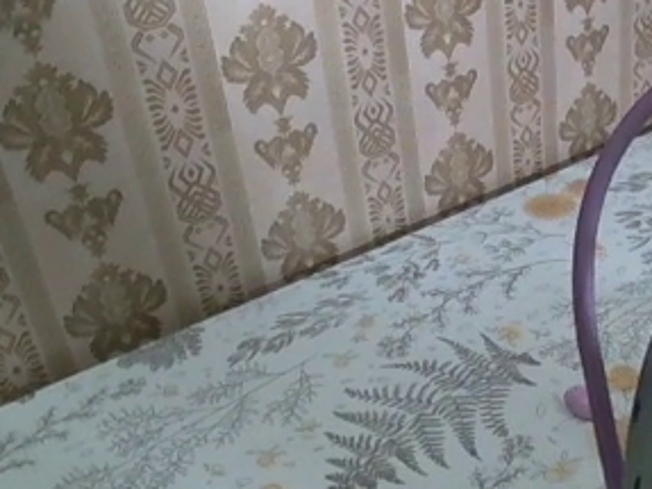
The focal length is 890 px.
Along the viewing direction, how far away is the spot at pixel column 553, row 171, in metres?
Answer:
About 0.759 m.
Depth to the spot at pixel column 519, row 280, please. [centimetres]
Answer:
Approximately 60.9 cm.
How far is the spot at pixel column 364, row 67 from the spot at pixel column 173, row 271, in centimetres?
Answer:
That's roughly 19.6 cm.
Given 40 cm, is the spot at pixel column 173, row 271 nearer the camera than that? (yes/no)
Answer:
No
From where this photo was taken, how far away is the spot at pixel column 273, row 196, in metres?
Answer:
Estimated at 0.639 m.
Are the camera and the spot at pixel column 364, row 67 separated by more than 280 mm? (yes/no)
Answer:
Yes
